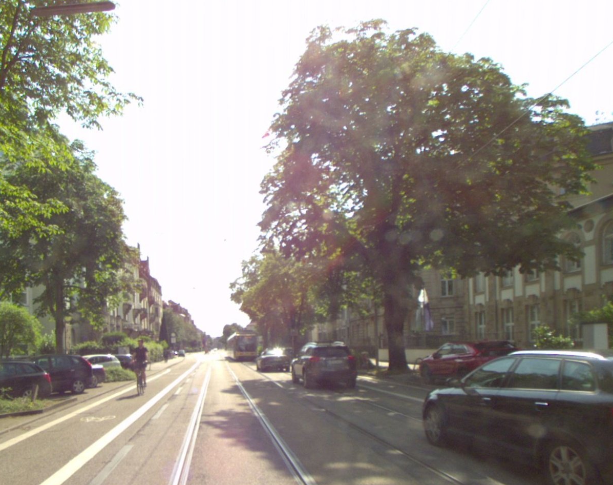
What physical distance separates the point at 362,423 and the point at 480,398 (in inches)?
166

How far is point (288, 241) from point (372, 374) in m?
9.27

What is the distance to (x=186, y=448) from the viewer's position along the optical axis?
275 inches

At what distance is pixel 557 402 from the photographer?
17.5ft

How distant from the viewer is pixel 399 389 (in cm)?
1755

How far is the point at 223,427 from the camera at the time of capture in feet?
29.9

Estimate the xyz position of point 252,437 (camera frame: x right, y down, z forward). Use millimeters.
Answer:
(-980, 3532, 8130)

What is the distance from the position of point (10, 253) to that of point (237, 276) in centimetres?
5219

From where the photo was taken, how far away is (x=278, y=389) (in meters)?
17.3

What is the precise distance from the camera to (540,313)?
102ft

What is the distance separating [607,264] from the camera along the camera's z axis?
26754 mm

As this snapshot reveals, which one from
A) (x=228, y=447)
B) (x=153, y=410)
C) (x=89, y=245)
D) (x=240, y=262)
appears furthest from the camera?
(x=240, y=262)

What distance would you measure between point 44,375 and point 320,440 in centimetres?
977

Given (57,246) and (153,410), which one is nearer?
(153,410)

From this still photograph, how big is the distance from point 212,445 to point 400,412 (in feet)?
18.5

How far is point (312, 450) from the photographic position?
7.07 meters

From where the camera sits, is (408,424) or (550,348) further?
(550,348)

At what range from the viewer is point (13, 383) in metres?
12.1

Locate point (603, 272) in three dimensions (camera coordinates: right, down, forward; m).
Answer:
(13.99, 1.81, 26.75)

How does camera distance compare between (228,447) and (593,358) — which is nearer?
(228,447)

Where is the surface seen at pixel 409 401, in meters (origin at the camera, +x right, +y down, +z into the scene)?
(2.92, 4.57, 13.81)

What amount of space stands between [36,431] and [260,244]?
71.0ft

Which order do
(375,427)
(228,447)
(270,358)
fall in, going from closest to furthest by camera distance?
(228,447), (375,427), (270,358)
